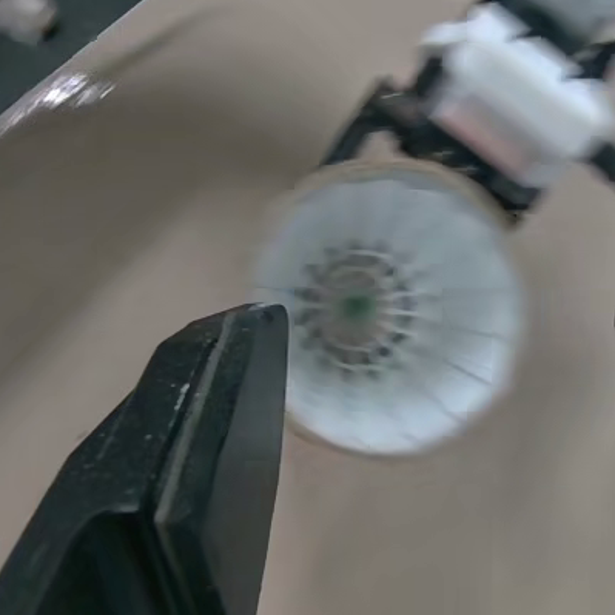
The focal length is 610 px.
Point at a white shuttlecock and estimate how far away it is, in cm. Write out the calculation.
Position in the image: (386, 301)
Edges: (355, 164), (427, 447)
Apparent span = sqrt((427 - 355)^2 + (447 - 164)^2) = 292 px
True span: about 7.1 cm
Depth = focal length * true span / apparent span = 610 * 7.1 / 292 = 14.8 cm
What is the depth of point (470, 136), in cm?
17.3
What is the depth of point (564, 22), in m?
0.217
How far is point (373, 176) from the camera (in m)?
0.146
